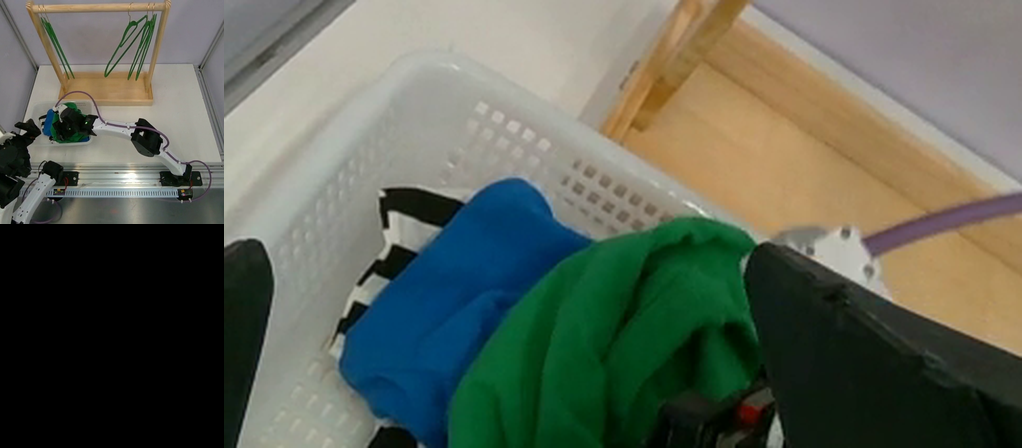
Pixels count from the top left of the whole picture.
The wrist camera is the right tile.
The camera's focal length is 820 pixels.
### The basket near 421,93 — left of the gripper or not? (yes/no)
Yes.

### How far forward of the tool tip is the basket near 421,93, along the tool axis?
Around 25.0 centimeters to go.

